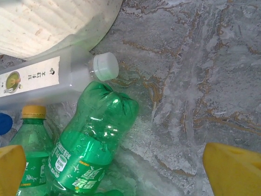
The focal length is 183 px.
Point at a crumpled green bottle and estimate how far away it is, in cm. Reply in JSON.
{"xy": [91, 145], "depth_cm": 16.7}
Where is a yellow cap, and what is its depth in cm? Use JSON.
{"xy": [34, 111], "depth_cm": 23.2}
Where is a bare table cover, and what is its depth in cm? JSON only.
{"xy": [195, 65], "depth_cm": 19.0}
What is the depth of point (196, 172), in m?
0.169
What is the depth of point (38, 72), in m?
0.217
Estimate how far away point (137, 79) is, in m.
0.218
